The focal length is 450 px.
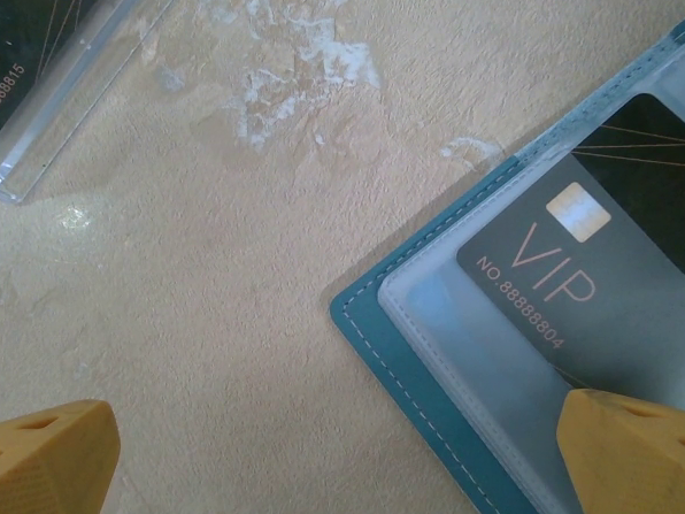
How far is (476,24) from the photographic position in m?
0.115

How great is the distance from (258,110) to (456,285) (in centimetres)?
7.2

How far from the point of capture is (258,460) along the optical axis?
117mm

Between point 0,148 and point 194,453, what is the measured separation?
10.9 centimetres

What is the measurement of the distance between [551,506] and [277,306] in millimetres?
78

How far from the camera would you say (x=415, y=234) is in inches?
4.38

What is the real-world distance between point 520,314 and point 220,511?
0.092m

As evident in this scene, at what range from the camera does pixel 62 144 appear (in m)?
0.135

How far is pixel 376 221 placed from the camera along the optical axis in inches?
4.57

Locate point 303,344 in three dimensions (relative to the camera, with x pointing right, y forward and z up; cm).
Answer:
(-1.0, 11.7, -2.3)

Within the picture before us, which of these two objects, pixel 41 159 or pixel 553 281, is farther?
pixel 41 159

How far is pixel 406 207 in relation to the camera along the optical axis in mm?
115

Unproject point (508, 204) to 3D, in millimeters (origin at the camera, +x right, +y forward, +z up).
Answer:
(38, 104, 12)

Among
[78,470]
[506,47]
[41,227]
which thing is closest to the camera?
[78,470]

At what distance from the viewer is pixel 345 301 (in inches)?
4.50

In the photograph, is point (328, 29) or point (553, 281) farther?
point (328, 29)

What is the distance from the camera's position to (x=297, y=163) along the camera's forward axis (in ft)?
0.398

